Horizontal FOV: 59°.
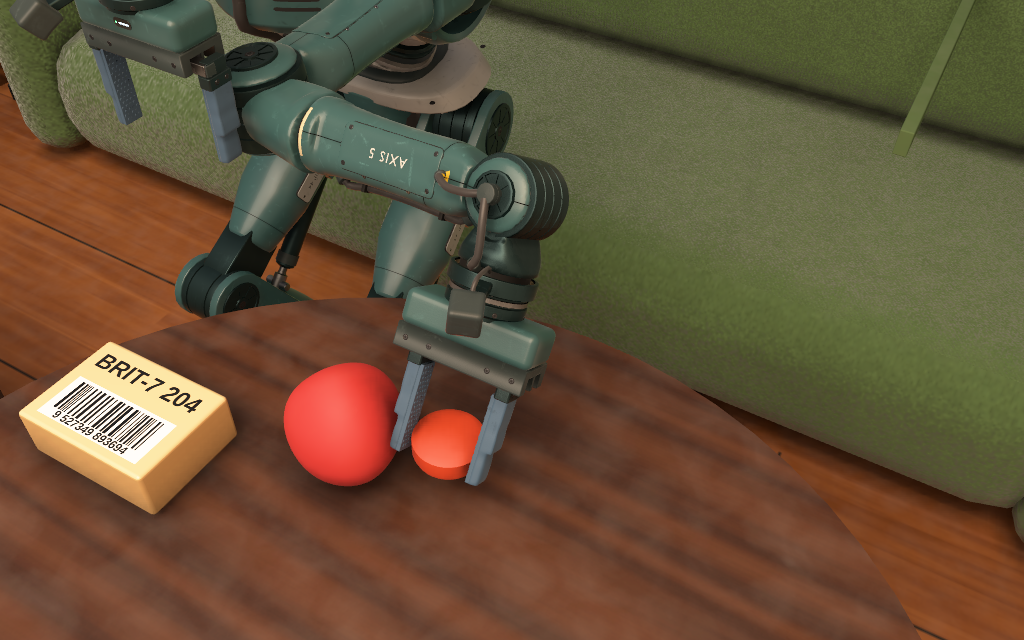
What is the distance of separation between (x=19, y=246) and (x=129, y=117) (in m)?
1.57

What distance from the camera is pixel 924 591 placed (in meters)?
1.54

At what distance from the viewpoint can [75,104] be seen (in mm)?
2240

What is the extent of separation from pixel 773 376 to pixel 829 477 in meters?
0.25

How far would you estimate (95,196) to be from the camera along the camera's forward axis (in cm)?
229.7

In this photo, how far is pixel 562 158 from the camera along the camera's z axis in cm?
186.1

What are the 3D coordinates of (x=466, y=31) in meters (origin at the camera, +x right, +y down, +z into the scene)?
(-0.053, -0.338, 1.050)

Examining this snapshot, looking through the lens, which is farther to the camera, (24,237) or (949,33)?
(24,237)

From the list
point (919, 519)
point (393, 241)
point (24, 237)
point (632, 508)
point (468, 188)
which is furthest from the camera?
point (24, 237)

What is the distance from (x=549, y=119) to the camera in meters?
1.97

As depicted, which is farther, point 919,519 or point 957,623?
point 919,519

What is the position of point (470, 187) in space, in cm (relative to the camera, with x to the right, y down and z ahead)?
(-3.0, -9.6, 65.3)

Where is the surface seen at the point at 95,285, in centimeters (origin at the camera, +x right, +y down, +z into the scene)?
(-95.3, -7.9, 205.5)

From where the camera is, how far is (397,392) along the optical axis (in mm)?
749

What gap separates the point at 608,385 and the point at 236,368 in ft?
1.15

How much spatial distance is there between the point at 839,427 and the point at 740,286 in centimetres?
31.1

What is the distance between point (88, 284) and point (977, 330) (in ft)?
6.04

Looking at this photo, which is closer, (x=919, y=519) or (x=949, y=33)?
(x=949, y=33)

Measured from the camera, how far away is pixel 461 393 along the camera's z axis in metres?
0.83

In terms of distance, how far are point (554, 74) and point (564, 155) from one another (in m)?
0.34

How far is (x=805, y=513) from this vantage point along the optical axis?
0.75m

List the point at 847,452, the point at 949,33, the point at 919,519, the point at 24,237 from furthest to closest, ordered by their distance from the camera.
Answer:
1. the point at 24,237
2. the point at 847,452
3. the point at 919,519
4. the point at 949,33

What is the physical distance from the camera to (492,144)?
137.8 centimetres
